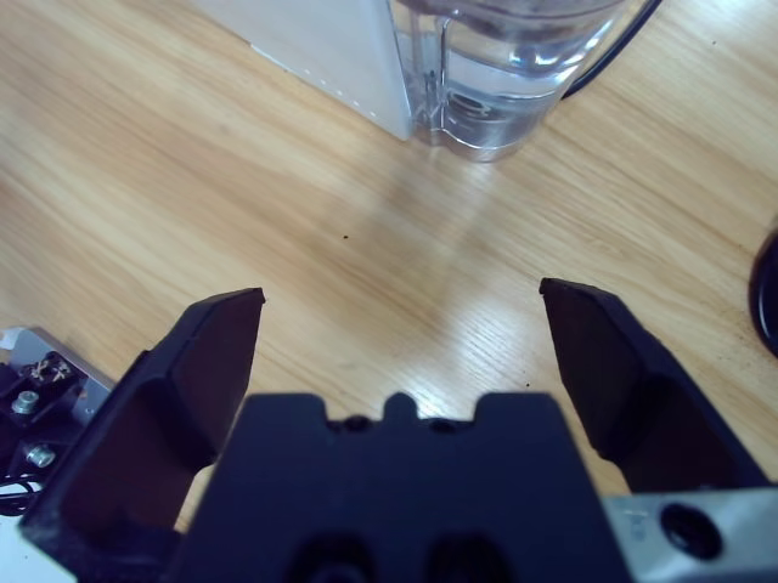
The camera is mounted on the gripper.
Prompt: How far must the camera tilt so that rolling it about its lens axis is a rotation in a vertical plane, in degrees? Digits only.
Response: 81

